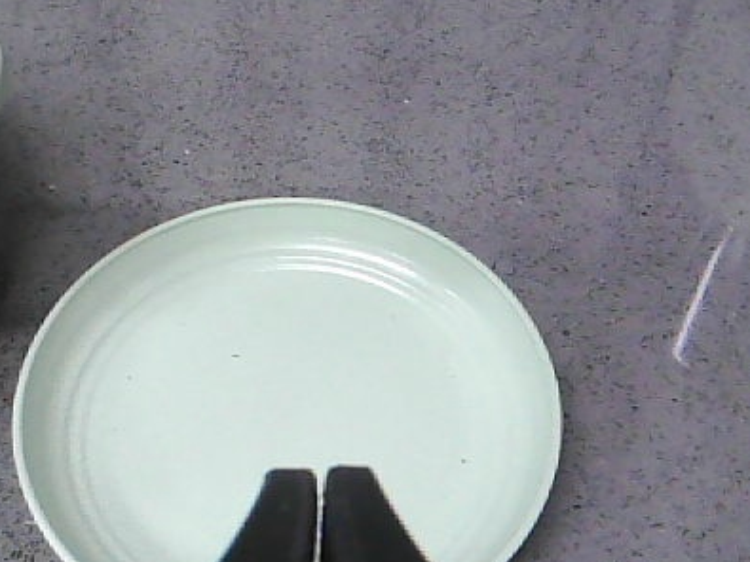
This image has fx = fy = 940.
What's the range from the camera to the pale plate? -> That's 38.6cm.
The pale plate right of the gripper? -> No
